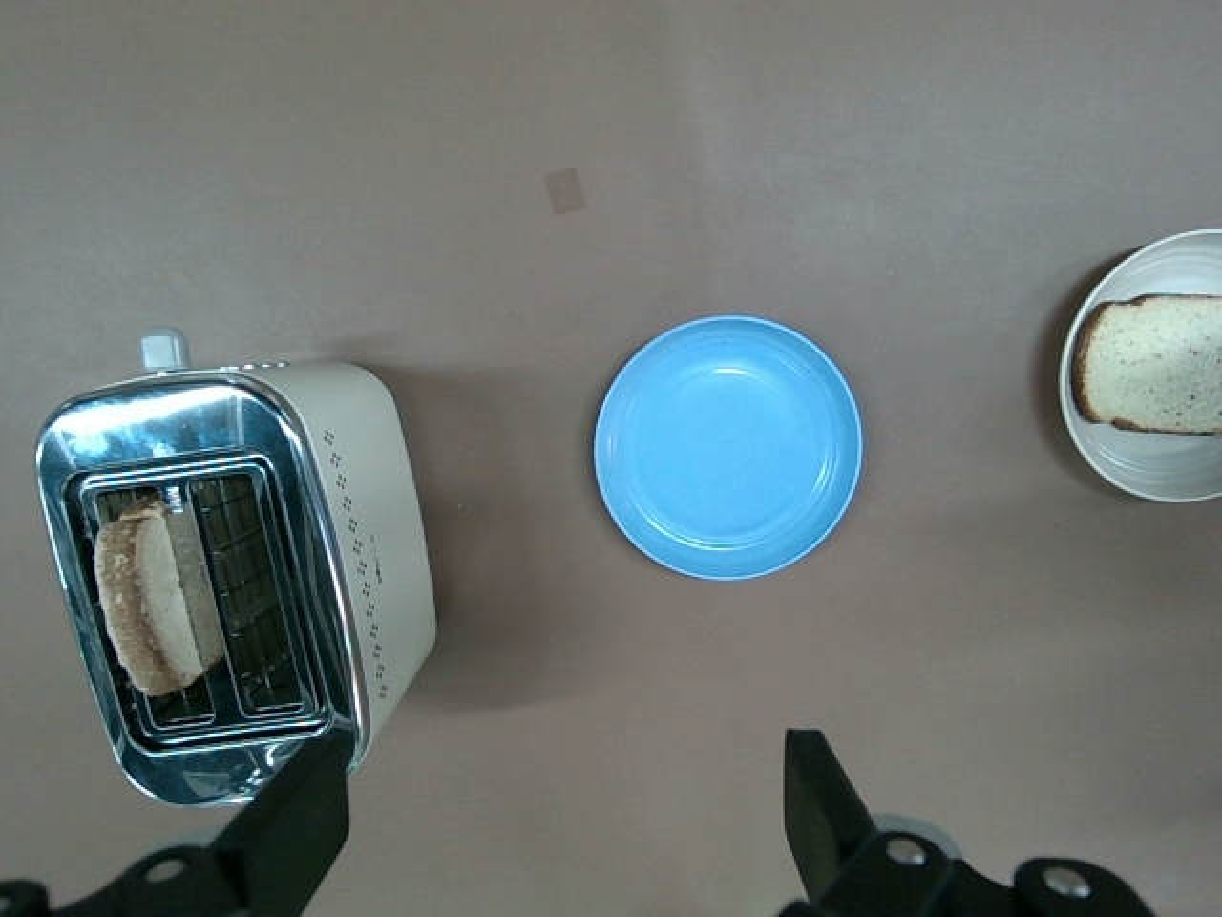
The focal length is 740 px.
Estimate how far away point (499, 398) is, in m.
0.568
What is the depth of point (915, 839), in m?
0.105
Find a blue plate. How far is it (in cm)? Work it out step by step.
Pixel: (728, 438)
Edges: (633, 542), (822, 353)
Size in the image = sqrt((822 - 633)^2 + (542 - 353)^2) = 267 px
Actual size ≈ 19.9 cm
Distance = focal length * actual size / size in the image = 740 * 19.9 / 267 = 55.2 cm
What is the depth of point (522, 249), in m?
0.550
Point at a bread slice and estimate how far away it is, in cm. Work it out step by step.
Pixel: (1148, 352)
Edges: (1146, 297), (1146, 430)
Size in the image = 430 - 297 = 133 px
Actual size ≈ 9.9 cm
Distance = focal length * actual size / size in the image = 740 * 9.9 / 133 = 55.1 cm
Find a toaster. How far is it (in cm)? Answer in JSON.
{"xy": [281, 457], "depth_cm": 39.2}
